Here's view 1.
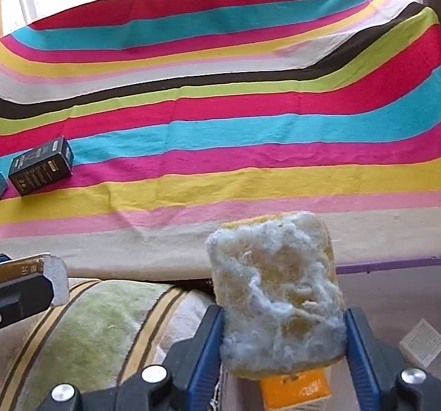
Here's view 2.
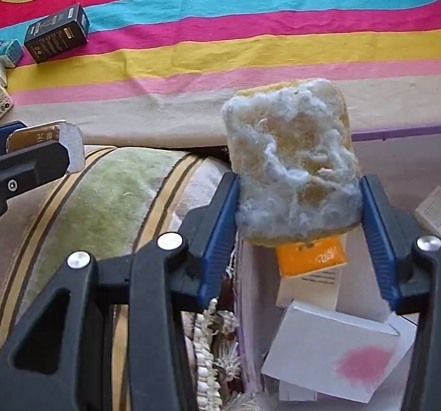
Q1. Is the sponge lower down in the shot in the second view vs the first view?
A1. No

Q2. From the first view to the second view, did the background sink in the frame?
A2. No

